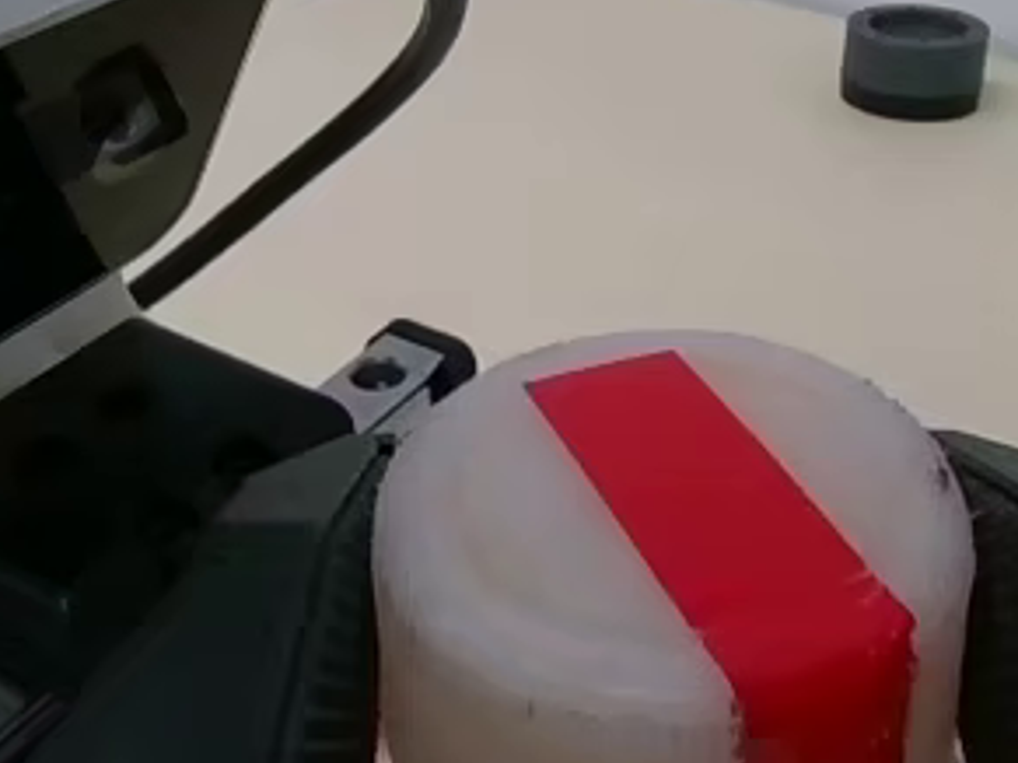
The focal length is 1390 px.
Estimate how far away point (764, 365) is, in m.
0.099
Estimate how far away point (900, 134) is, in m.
0.594
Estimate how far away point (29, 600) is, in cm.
12.8
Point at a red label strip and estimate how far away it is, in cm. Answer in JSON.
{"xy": [802, 628], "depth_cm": 7.8}
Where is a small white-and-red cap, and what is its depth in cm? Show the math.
Location: (673, 558)
Opposite edges: (383, 642), (960, 642)
Span in pixels = 960 − 383 = 577 px
Physical span ≈ 3.5 cm
Depth = focal length × physical span ÷ span in pixels = 1390 × 3.5 ÷ 577 = 8.4 cm
